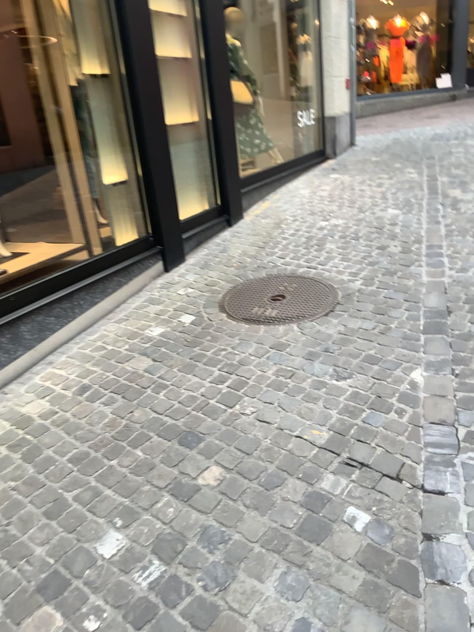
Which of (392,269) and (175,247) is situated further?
(175,247)

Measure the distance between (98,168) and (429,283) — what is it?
2500 mm

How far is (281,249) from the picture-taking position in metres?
4.11

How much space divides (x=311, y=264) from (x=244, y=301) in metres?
0.72

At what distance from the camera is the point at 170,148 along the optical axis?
163 inches

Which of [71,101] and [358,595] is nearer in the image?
[358,595]

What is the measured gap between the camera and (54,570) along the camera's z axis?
1.68 m

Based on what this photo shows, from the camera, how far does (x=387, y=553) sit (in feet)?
5.28

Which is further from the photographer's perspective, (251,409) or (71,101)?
(71,101)

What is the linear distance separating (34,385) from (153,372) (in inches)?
24.6

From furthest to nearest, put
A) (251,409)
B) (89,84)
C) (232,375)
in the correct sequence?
(89,84) > (232,375) > (251,409)

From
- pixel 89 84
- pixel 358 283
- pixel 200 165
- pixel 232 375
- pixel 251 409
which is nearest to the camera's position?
pixel 251 409

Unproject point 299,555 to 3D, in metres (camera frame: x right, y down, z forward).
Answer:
(0.19, 0.76, 1.62)

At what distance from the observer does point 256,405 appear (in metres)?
2.34

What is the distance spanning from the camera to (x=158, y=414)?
2355 millimetres

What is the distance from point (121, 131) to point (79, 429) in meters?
2.28

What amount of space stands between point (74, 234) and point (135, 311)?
1.03 meters

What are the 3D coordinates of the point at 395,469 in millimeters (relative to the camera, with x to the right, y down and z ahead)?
(579, 582, 1907)

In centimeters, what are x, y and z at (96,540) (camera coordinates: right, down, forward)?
(-47, 78, 176)

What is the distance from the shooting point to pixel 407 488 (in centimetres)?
182

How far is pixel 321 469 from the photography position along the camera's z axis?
6.39 ft

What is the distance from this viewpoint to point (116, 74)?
141 inches

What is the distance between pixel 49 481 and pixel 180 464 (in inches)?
20.2
